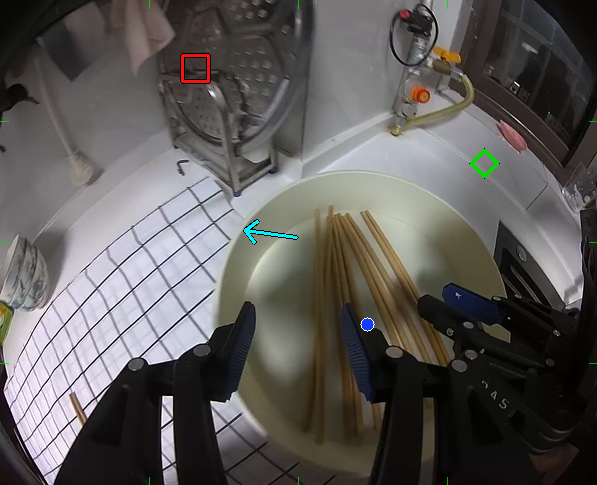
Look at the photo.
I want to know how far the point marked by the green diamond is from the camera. About 33.8cm.
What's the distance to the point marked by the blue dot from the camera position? About 20.6cm.
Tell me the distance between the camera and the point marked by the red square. About 20.3cm.
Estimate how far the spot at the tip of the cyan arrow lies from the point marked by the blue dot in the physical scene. About 14.3cm.
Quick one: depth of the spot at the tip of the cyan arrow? About 18.8cm.
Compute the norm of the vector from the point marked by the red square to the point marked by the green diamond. About 55.0cm.
